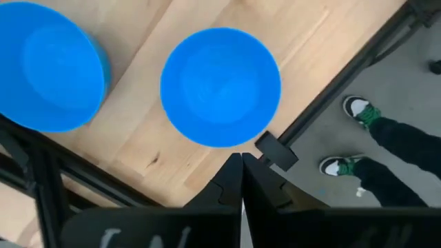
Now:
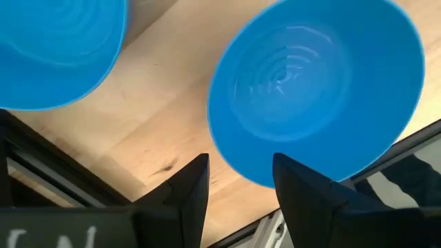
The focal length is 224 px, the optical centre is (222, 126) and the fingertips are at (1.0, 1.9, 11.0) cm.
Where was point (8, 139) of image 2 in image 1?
[61, 157]
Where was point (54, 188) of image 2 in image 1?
[95, 189]
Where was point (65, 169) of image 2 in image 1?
[100, 175]
